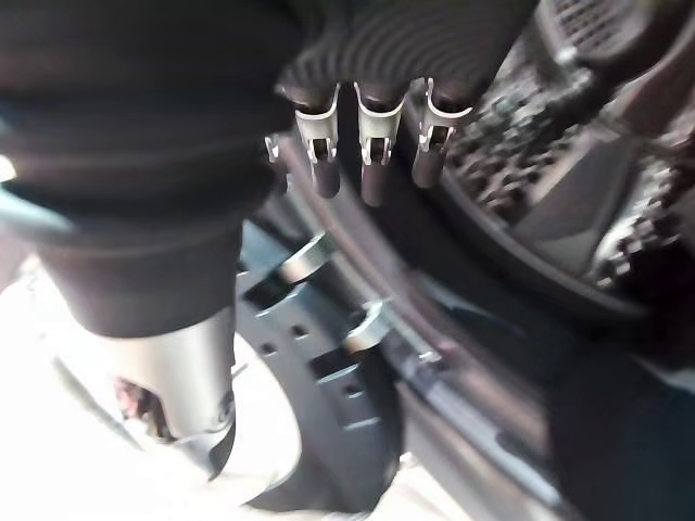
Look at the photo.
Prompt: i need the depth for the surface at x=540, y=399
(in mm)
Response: around 168 mm

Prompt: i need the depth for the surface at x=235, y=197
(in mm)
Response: around 62 mm

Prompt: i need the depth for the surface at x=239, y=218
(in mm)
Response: around 65 mm

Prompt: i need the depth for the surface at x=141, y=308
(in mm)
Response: around 71 mm

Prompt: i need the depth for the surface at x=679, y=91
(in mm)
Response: around 152 mm

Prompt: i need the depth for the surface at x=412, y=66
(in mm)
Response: around 70 mm

